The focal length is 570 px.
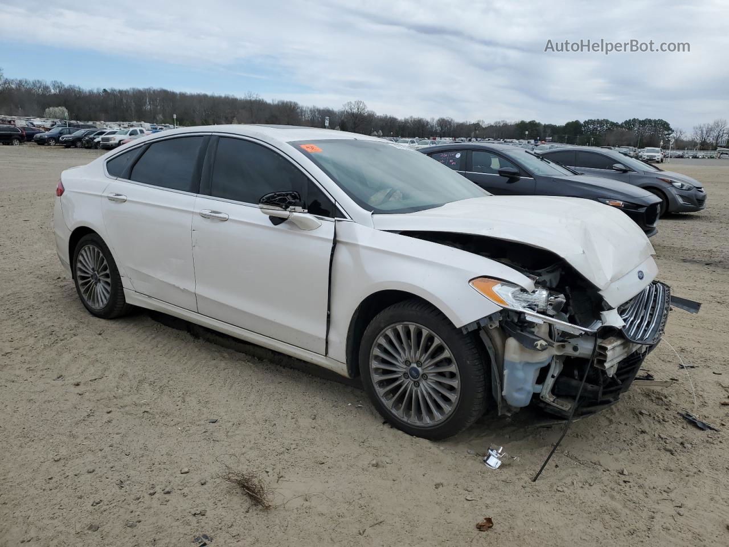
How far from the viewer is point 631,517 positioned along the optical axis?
2752mm

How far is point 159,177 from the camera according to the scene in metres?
4.61

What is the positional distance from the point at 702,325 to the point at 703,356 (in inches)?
33.8

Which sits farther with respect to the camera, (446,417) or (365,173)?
(365,173)

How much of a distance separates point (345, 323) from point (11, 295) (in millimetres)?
4268

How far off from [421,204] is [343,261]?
787 mm

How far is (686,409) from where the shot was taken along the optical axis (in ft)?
12.5

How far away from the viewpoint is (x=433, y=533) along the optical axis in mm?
2627

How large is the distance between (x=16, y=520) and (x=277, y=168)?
249 cm

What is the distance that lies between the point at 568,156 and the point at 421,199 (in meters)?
9.54

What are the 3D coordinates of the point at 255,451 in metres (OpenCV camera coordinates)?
(-0.63, 1.02, 3.26)

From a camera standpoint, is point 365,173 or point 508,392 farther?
point 365,173

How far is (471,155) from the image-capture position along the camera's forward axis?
952 centimetres

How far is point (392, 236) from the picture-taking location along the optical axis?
11.0ft

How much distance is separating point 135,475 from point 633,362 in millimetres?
2853

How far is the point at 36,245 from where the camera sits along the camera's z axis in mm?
8188

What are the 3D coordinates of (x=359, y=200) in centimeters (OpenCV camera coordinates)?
(-3, -47, 362)

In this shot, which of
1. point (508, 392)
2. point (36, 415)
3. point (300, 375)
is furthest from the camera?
point (300, 375)

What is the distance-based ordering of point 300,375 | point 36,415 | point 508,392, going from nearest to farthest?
point 508,392 → point 36,415 → point 300,375

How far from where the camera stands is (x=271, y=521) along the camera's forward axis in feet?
8.82

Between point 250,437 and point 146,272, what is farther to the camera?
point 146,272

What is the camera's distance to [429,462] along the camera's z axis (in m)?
3.16

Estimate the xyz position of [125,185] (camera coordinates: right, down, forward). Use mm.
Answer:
(-2035, -748, 4816)
